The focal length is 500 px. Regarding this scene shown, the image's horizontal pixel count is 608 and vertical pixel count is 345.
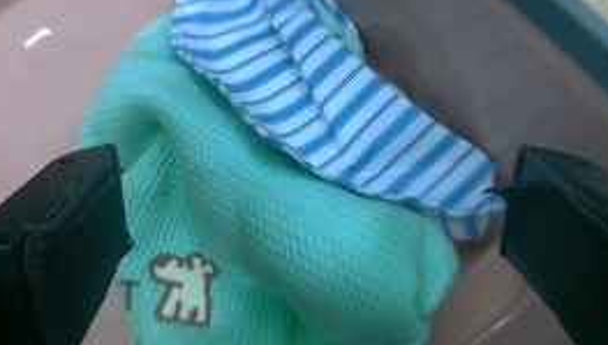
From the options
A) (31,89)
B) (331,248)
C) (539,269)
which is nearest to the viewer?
(539,269)

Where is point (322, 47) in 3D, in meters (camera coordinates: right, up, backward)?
(0.006, 0.043, -0.173)

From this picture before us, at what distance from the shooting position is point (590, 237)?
80 mm

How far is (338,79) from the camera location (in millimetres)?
170

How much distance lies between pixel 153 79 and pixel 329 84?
0.057 meters

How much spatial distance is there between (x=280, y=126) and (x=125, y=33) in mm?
107

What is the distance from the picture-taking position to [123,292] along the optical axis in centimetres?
14.5

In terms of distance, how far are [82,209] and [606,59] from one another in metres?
0.117

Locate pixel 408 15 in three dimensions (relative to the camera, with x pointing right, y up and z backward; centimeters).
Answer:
(3.4, 5.2, -16.9)

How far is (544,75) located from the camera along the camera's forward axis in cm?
13.6

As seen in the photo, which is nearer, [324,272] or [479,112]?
[324,272]

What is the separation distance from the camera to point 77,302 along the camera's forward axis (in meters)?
0.079

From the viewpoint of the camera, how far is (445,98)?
0.579 ft

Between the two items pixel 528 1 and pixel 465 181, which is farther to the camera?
pixel 465 181

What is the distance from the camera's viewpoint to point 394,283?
0.117 metres

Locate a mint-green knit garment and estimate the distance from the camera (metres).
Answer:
(285, 285), 0.128 metres

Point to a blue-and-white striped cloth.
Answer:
(331, 100)

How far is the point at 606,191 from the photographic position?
0.270 feet

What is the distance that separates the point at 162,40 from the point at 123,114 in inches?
1.44
